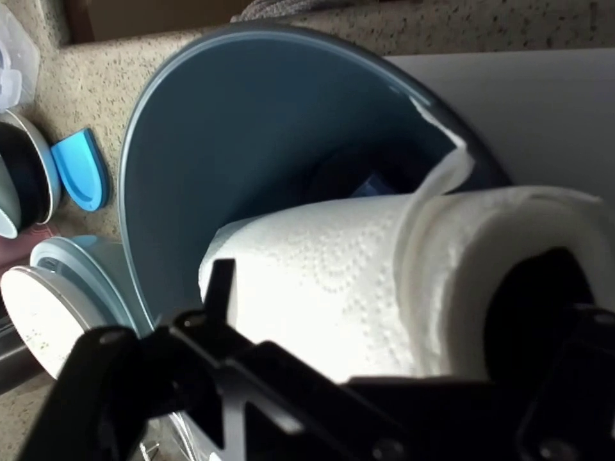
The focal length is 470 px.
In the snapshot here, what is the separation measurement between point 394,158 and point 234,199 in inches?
4.68

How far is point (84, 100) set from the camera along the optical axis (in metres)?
0.56

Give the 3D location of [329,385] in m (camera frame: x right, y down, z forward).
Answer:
(0.004, 0.029, 0.088)

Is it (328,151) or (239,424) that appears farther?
(328,151)

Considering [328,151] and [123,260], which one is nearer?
[328,151]

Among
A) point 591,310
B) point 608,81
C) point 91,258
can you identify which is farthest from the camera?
point 91,258

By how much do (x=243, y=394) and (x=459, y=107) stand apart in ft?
0.84

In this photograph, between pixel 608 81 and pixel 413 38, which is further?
pixel 413 38

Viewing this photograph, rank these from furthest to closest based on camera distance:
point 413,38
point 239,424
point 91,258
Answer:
point 91,258
point 413,38
point 239,424

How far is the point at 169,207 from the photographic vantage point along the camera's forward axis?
1.079 feet

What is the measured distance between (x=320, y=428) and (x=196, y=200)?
27.8 centimetres

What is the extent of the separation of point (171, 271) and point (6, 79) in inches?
16.23

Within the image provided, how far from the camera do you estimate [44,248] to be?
1.695 feet

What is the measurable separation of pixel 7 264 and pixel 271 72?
0.66 meters

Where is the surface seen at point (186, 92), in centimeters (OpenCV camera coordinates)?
(-6.9, -7.8, 26.3)

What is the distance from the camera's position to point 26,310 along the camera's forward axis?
0.50m

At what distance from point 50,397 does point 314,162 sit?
0.27m

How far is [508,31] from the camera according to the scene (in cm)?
27.0

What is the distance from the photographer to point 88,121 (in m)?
0.57

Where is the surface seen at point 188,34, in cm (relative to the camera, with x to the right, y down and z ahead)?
(-10.8, -17.9, 42.2)

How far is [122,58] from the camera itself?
488 millimetres

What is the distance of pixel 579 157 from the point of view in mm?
267

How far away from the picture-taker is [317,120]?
29.9 cm
